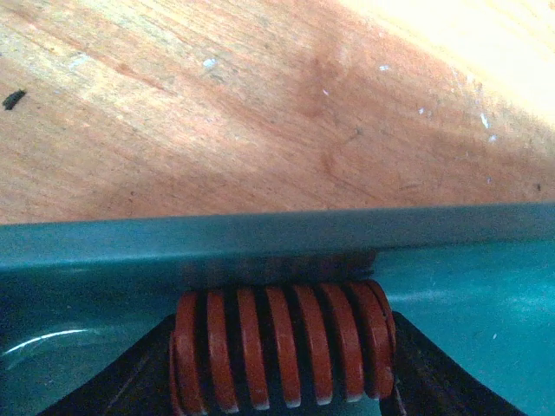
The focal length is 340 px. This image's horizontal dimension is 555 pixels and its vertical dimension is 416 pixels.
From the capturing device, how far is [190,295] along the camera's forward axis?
0.265 ft

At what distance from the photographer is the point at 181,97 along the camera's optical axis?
11.5cm

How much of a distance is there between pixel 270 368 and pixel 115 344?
0.164 ft

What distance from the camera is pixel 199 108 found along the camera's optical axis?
0.115m

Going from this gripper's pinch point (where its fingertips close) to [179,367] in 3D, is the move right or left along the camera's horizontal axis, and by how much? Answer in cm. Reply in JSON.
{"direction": "left", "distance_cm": 2.0}

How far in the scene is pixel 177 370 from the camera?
0.062 metres

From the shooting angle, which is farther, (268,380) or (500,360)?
(500,360)

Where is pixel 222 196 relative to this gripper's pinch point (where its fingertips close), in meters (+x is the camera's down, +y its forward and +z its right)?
(-0.039, 0.015, -0.021)

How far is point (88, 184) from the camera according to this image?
106mm

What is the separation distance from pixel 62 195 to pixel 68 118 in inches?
1.01

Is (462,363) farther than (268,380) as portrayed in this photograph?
Yes

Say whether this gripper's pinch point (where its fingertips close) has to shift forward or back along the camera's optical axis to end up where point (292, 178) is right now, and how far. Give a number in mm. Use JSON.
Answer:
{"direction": "forward", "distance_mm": 19}

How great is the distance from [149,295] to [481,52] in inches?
5.92

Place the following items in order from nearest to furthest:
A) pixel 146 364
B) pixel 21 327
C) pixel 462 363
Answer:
pixel 146 364 → pixel 21 327 → pixel 462 363

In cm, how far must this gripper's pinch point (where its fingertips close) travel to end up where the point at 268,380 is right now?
2.1

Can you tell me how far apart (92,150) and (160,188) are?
25 mm

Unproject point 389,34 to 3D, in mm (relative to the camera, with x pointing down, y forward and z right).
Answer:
(-69, 130, 41)

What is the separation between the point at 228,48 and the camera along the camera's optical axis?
12.0cm

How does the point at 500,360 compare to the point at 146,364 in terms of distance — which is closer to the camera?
the point at 146,364

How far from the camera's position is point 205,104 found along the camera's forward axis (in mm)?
115

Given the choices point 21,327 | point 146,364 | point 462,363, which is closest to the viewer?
point 146,364

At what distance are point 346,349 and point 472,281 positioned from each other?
57 millimetres

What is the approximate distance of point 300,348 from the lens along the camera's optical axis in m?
0.078

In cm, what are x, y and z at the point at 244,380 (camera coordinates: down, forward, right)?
(3.7, 7.4, -0.9)

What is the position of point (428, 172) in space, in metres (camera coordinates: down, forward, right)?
(-0.015, 0.122, 0.053)

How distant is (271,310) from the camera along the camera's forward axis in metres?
0.077

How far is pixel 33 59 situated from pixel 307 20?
0.314ft
